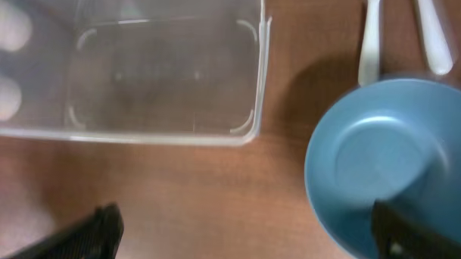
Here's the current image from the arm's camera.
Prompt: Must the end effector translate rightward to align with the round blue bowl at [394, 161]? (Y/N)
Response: Y.

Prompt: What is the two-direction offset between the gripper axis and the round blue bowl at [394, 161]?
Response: Go 6.5 inches right and 2.9 inches down.

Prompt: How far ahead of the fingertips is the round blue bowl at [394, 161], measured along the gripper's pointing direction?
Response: Around 6.1 inches forward.

